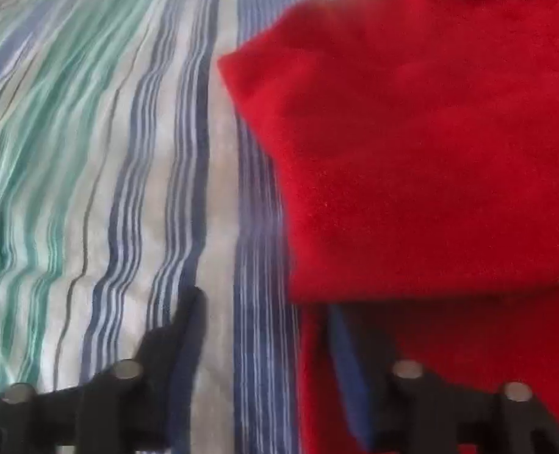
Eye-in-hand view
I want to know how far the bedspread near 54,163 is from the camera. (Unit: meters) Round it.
0.18 meters
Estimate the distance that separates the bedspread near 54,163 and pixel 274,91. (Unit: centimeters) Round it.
13 centimeters
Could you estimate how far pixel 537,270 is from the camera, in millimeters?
105 millimeters
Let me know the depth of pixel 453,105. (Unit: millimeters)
152 millimeters
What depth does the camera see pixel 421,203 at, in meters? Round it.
0.12 meters
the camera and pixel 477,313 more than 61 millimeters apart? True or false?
True
